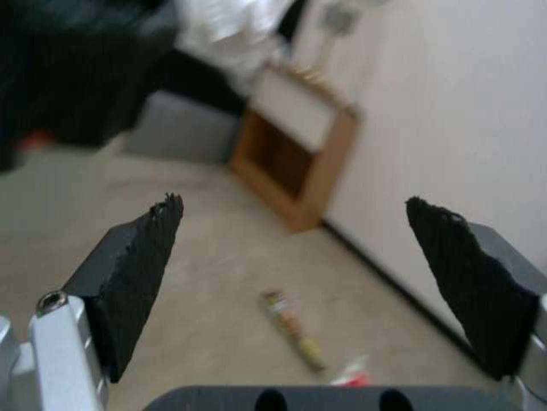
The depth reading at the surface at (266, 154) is 1.469 m.
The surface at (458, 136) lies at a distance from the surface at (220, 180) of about 0.988 m.
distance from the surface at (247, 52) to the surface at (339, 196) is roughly 0.666 m
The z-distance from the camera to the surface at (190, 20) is 0.909 m.
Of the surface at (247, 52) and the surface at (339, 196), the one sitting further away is the surface at (339, 196).
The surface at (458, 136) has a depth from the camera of 1.113 m.
